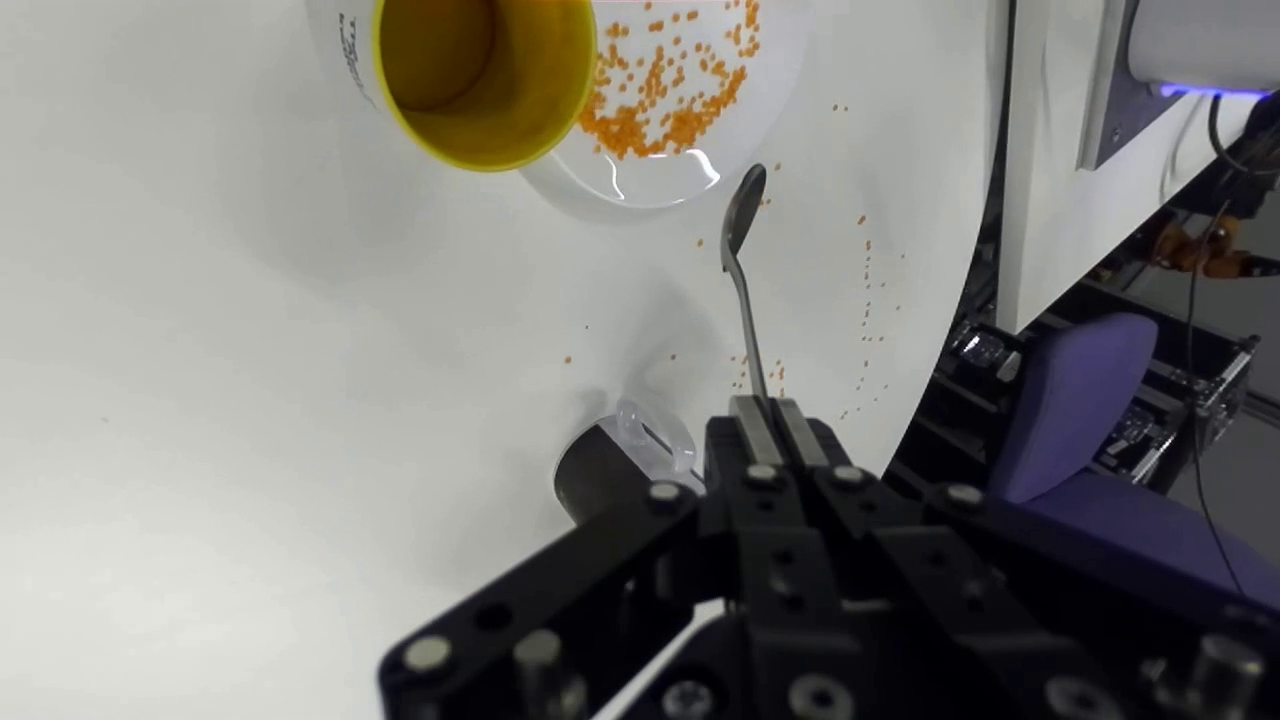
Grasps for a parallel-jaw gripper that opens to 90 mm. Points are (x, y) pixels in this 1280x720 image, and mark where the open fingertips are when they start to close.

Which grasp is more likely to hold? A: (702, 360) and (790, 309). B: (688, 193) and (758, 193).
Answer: B

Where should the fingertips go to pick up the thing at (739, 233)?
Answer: [[682, 224], [746, 246]]

